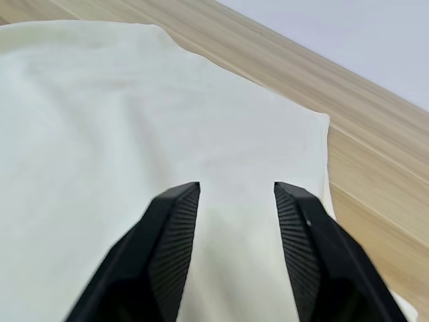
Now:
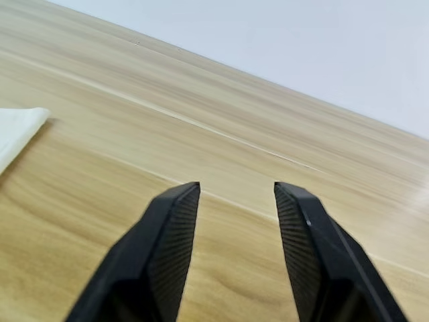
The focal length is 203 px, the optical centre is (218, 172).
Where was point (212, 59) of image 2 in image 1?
[349, 63]
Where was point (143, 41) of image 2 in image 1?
[281, 36]
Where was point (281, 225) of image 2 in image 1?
on the gripper
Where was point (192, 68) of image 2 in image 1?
[330, 70]
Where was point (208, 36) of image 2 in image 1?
[353, 38]
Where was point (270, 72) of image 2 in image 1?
[416, 89]
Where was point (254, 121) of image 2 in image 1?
[411, 146]
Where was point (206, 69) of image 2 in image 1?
[345, 74]
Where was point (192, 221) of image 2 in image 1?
on the gripper
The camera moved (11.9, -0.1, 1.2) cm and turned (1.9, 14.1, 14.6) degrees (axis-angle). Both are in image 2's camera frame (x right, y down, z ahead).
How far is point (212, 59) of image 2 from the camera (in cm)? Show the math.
Match in image 1: (349, 63)
Lens distortion: small
With the camera's turn undone = (349, 63) rotated by (-1.9, -14.1, -14.6) degrees = (260, 61)
Parallax in x = 260 - 212 = 48 px
Pixels from centre = 260 - 218 = 42 px
Depth = (focal length * move right - pixels from centre * move ahead) / parallax = (203 * 11.9 - 42 * 1.2) / 48 = (2415.7 - 50.4) / 48 = 2365.3 / 48 = 49.3 cm
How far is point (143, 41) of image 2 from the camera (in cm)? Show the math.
Match in image 1: (281, 36)
Lens distortion: small
With the camera's turn undone = (281, 36) rotated by (-1.9, -14.1, -14.6) degrees = (196, 44)
Parallax in x = 196 - 143 = 53 px
Pixels from centre = 196 - 218 = -22 px
Depth = (focal length * move right - pixels from centre * move ahead) / parallax = (203 * 11.9 - (-22) * 1.2) / 53 = (2415.7 - (-26.4)) / 53 = 2442.1 / 53 = 46.1 cm
